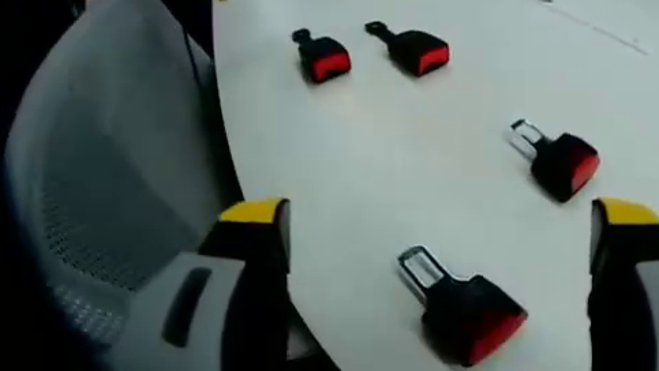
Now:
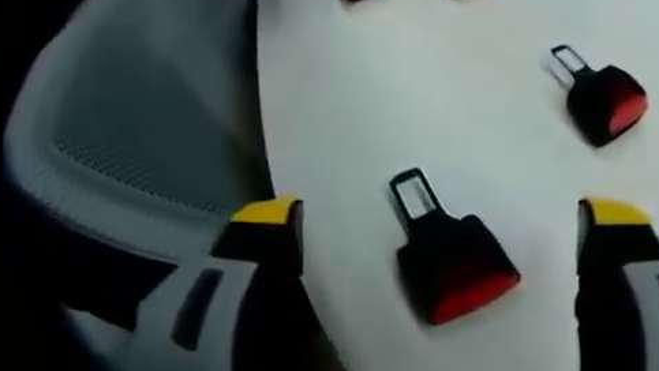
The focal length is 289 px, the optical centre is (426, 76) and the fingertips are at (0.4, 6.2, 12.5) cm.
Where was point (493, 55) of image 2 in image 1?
[459, 134]
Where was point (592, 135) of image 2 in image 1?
[557, 194]
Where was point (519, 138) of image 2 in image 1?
[496, 206]
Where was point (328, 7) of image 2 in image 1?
[292, 88]
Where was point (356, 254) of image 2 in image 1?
[382, 324]
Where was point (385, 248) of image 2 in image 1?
[409, 318]
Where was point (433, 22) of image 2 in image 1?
[397, 105]
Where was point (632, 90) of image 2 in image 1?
[586, 151]
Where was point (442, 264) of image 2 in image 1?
[467, 319]
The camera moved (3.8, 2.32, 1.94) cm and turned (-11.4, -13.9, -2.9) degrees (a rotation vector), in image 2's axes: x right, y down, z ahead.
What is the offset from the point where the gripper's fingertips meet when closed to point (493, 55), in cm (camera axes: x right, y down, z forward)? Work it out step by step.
In image 1: (459, 134)
Lens distortion: small
Corrected for the turn = (459, 134) rotated by (11.4, 13.9, 2.9) degrees = (531, 81)
Parallax in x = 531 - 493 = 38 px
Pixels from centre = 531 - 426 = 105 px
Depth = (focal length × move right - pixels from centre × move ahead) / parallax = (289 × 3.8 - 105 × 1.94) / 38 = (1098.2 - 203.7) / 38 = 894.5 / 38 = 23.5 cm
Right of the camera ≈ 5.6 cm
Down from the camera ≈ -1.8 cm
Offset = (right, down, depth) - fingertips = (5.6, -1.8, 23.5) - (0.4, 6.2, 12.5) = (5.2, -8.0, 11.0) cm
Would the fingertips close on that exact spot? no
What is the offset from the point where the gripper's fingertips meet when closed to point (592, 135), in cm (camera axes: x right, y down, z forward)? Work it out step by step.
In image 1: (557, 194)
Lens distortion: significant, but it mostly cancels in the depth
Corrected for the turn = (557, 194) rotated by (11.4, 13.9, 2.9) degrees = (635, 152)
Parallax in x = 635 - 592 = 43 px
Pixels from centre = 635 - 426 = 209 px
Depth = (focal length × move right - pixels from centre × move ahead) / parallax = (289 × 3.8 - 209 × 1.94) / 43 = (1098.2 - 405.46) / 43 = 692.74 / 43 = 16.1 cm
Right of the camera ≈ 10.7 cm
Down from the camera ≈ 3.8 cm
Offset = (right, down, depth) - fingertips = (10.7, 3.8, 16.1) - (0.4, 6.2, 12.5) = (10.3, -2.4, 3.6) cm
Would the fingertips close on that exact spot? no
